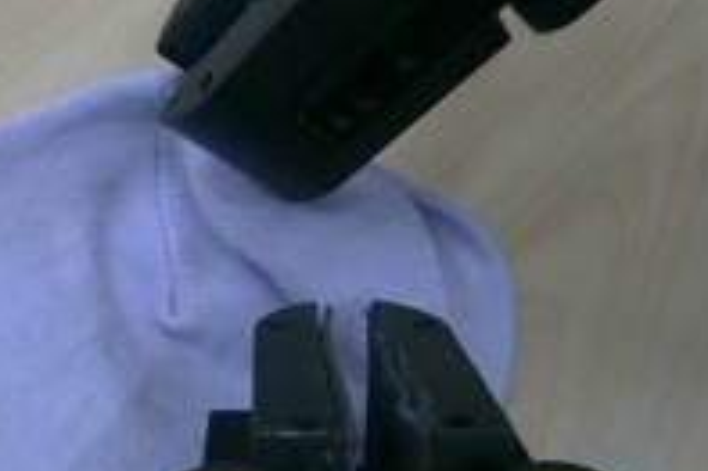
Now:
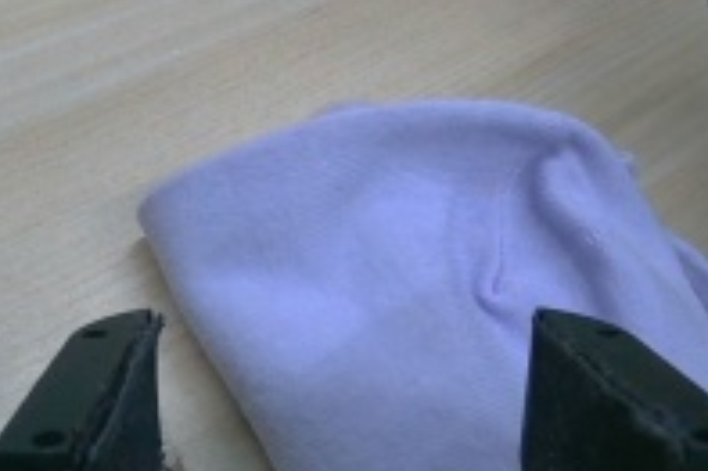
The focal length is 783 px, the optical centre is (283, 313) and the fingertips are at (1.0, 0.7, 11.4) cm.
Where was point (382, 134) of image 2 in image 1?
out of view
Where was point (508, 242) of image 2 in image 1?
[176, 248]
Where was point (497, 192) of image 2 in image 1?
[147, 192]
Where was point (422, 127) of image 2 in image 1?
[13, 148]
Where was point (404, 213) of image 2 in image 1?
[35, 255]
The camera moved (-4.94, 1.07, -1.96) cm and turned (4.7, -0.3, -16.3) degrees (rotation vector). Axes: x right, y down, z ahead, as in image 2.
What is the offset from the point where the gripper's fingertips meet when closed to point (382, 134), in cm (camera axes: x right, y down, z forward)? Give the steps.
Match in image 1: out of view, so can't triangulate
Depth ≈ 13.5 cm
Right of the camera = (x - centre x) × depth / focal length = (382 - 283) × 13.5 / 783 = 1.7 cm
Down from the camera = (y - centre y) × depth / focal length = (134 - 313) × 13.5 / 783 = -3.1 cm
From the fingertips = (right, down, depth) - fingertips = (1.7, -3.1, 13.5) - (1.0, 0.7, 11.4) = (0.7, -3.8, 2.1) cm
Would the fingertips close on that exact spot? no
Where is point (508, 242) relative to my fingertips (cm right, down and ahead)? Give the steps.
Match in image 1: (176, 248)
Lens distortion: small
Without the rotation = (176, 248) rotated by (-4.7, 0.3, 16.3) degrees = (194, 285)
Disparity in x = 194 - 508 = -314 px
Pixels from centre = 194 - 283 = -89 px
Depth = (focal length × move right - pixels from centre × move ahead) / disparity = (783 × (-4.94) - (-89) × (-1.96)) / (-314) = (-3868.02 - 174.44) / (-314) = -4042.46 / (-314) = 12.9 cm
Right of the camera = (x - centre x) × depth / focal length = (508 - 283) × 12.9 / 783 = 3.7 cm
Down from the camera = (y - centre y) × depth / focal length = (242 - 313) × 12.9 / 783 = -1.2 cm
From the fingertips = (right, down, depth) - fingertips = (3.7, -1.2, 12.9) - (1.0, 0.7, 11.4) = (2.7, -1.9, 1.5) cm
Would the fingertips close on that exact spot? no
